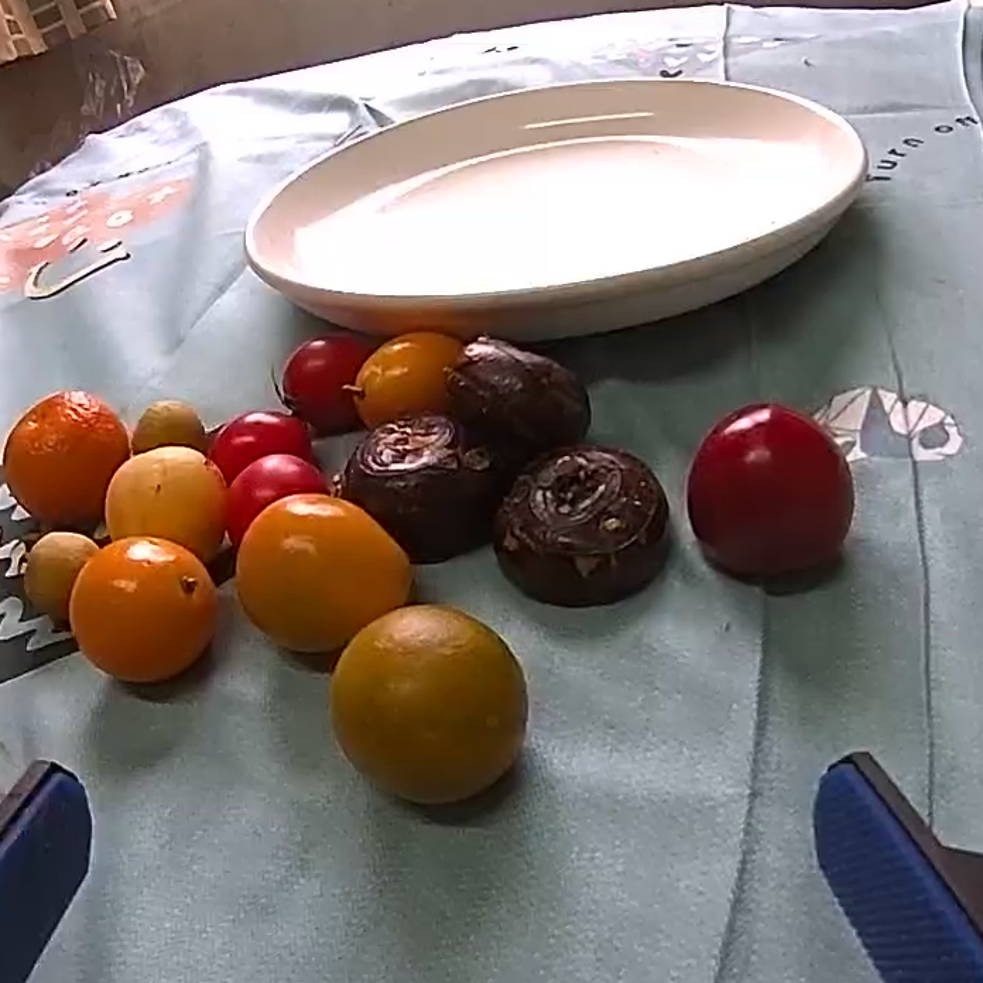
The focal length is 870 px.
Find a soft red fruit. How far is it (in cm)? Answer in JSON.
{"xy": [770, 485], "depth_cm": 17.9}
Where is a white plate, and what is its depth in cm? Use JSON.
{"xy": [591, 205], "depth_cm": 35.3}
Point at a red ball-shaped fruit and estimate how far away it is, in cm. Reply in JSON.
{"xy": [315, 383], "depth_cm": 26.8}
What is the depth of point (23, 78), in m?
1.22
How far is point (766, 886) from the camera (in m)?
0.14
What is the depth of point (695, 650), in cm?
18.1
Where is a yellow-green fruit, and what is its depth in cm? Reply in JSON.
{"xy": [48, 574], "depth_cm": 23.1}
